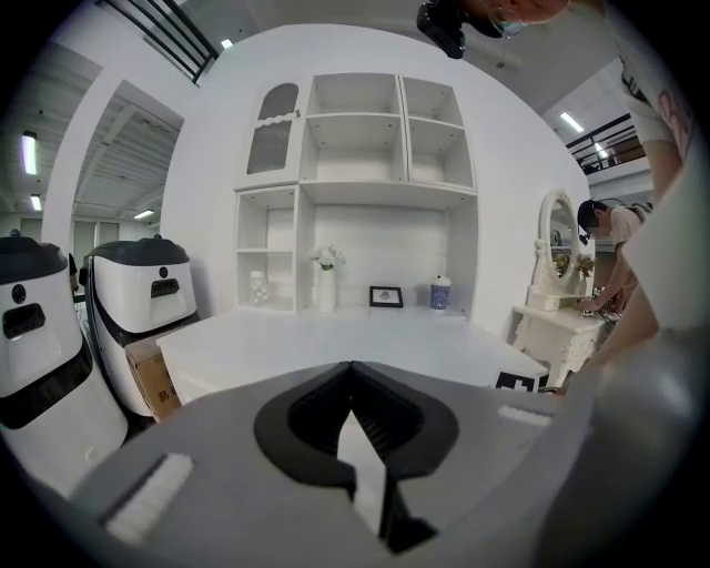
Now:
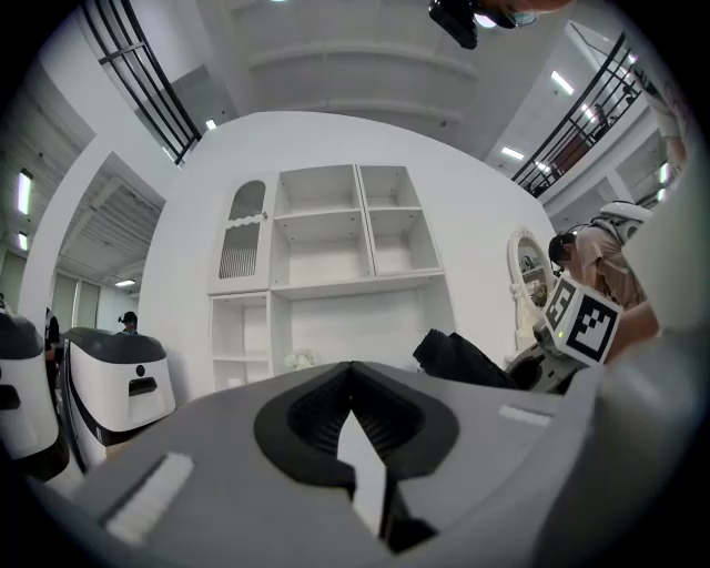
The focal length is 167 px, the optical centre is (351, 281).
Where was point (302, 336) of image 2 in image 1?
[326, 237]
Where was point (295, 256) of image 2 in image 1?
[324, 162]
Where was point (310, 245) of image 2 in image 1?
[340, 152]
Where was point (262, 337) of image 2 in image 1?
[285, 238]
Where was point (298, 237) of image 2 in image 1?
[329, 142]
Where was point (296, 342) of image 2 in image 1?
[320, 241]
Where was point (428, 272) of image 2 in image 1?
[462, 189]
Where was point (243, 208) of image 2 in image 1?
[274, 108]
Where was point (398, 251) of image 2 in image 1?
[433, 169]
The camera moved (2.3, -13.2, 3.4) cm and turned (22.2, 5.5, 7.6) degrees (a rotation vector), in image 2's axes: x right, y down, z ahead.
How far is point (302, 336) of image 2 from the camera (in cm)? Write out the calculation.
Same point in image 1: (326, 237)
Lens distortion: small
Corrected for the turn = (326, 237) rotated by (-22.2, -5.5, -7.6) degrees = (309, 307)
Shift in y = 307 - 336 = -29 px
Pixels from centre = 307 - 281 = 26 px
Depth = (focal length * move down - pixels from centre * move ahead) / shift = (167 * (-13.2) - 26 * 3.4) / (-29) = (-2204.4 - 88.4) / (-29) = -2292.8 / (-29) = 79.1 cm
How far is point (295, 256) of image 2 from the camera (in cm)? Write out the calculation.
Same point in image 1: (324, 162)
Lens distortion: too large to triangulate
Estimated depth ≈ 88.2 cm
